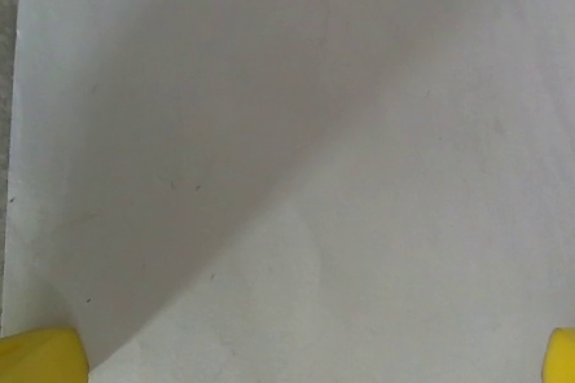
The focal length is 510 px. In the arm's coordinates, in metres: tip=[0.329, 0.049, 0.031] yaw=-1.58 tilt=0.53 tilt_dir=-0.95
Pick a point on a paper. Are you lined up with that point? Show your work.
Paper: at (363, 119)
Spot straight below the gripper: (272, 315)
Gap right in the image ≈ 0.022 m
Gap up in the image ≈ 0.042 m
Image right, in the arm's axes = (cos(yaw), sin(yaw)) = (cos(-1.58), sin(-1.58)) = (-0.009, -1.000)
Image up, in the arm's axes = (-sin(yaw), cos(yaw)) = (1.000, -0.009)
Move = gap right × image right + gap up × image up = 0.022 × (-0.009, -1.000) + 0.042 × (1.000, -0.009) = (0.042, -0.022) m
Target = tip + move = (0.329, 0.049) + (0.042, -0.022) = (0.371, 0.027) m
Distance to move = √(0.042² + (-0.022)²) = 0.047 m
Lined up (within 0.02 m)? 0.047 ≥ 0.02, so no
